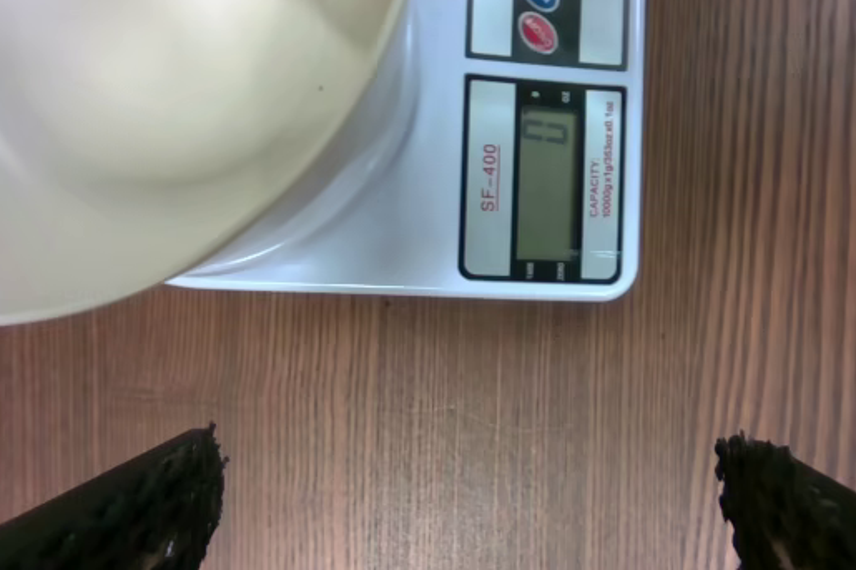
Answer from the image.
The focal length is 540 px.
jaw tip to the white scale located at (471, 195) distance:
10.1 centimeters
